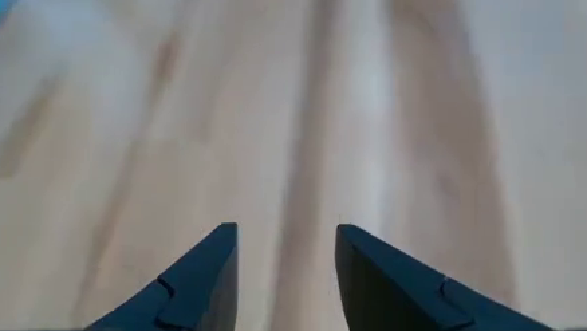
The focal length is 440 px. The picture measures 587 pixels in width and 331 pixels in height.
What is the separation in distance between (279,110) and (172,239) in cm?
8.6

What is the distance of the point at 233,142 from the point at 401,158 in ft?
0.278

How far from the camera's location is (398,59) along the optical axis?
0.230m

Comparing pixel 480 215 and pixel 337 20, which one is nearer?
pixel 480 215

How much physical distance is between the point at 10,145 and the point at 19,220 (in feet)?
0.236

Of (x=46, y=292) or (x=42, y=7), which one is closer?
(x=46, y=292)

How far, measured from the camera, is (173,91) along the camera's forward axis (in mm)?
264

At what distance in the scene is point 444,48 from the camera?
0.225 meters

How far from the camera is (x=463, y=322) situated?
2.49 inches

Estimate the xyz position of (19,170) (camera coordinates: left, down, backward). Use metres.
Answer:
(0.175, 0.003, -0.260)

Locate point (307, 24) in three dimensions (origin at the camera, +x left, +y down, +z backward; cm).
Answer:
(-0.8, -8.5, -26.5)

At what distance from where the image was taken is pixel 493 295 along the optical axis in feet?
0.513

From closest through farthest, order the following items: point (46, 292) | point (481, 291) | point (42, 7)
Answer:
point (481, 291) → point (46, 292) → point (42, 7)

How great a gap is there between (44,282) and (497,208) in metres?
0.210

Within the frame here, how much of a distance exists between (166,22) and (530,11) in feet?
0.742

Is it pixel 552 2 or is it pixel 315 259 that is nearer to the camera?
pixel 315 259

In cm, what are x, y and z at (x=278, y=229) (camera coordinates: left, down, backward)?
(0.7, 2.8, -19.1)

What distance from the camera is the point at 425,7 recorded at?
24.6 cm

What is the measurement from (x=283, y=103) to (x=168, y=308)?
7.09 inches

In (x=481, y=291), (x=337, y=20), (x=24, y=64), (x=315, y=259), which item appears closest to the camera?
(x=481, y=291)

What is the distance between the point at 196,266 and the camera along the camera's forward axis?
78 millimetres

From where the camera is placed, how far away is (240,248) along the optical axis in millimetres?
191

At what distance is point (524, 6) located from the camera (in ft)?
0.747
